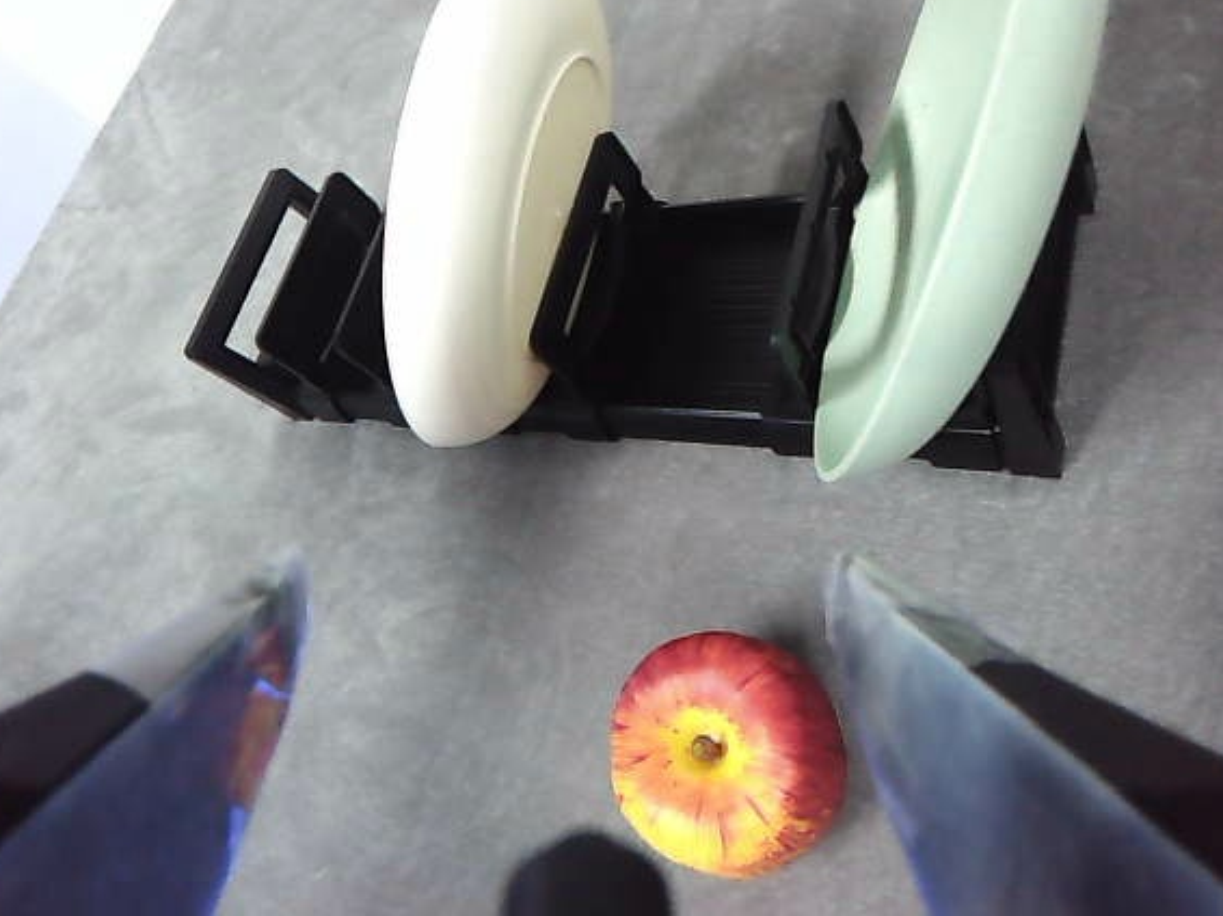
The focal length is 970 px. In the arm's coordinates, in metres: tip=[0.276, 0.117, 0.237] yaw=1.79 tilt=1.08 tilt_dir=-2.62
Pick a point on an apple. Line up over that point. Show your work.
Apple: at (731, 765)
Spot straight below the gripper: (928, 869)
Offset right in the image ≈ -0.039 m
Offset up in the image ≈ 0.021 m
Image right, in the arm's axes = (cos(yaw), sin(yaw)) = (cos(1.79), sin(1.79)) = (-0.217, 0.976)
Image up, in the arm's axes = (-sin(yaw), cos(yaw)) = (-0.976, -0.217)
Move = offset right · image right + offset up · image up = -0.039 · (-0.217, 0.976) + 0.021 · (-0.976, -0.217) = (-0.012, -0.043) m
Goal = tip + move = (0.276, 0.117) + (-0.012, -0.043) = (0.264, 0.074) m
Length of the move = √((-0.012)² + (-0.043)²) = 0.045 m
Lined up already (within 0.02 m)? 0.045 ≥ 0.02, so no
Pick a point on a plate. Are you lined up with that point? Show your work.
Plate: at (508, 96)
Spot straight below the gripper: (928, 869)
Offset right in the image ≈ -0.050 m
Offset up in the image ≈ 0.197 m
Image right, in the arm's axes = (cos(yaw), sin(yaw)) = (cos(1.79), sin(1.79)) = (-0.217, 0.976)
Image up, in the arm's axes = (-sin(yaw), cos(yaw)) = (-0.976, -0.217)
Move = offset right · image right + offset up · image up = -0.050 · (-0.217, 0.976) + 0.197 · (-0.976, -0.217) = (-0.181, -0.092) m
Goal = tip + move = (0.276, 0.117) + (-0.181, -0.092) = (0.095, 0.025) m
Length of the move = √((-0.181)² + (-0.092)²) = 0.203 m
Lined up (within 0.02 m)? 0.203 ≥ 0.02, so no
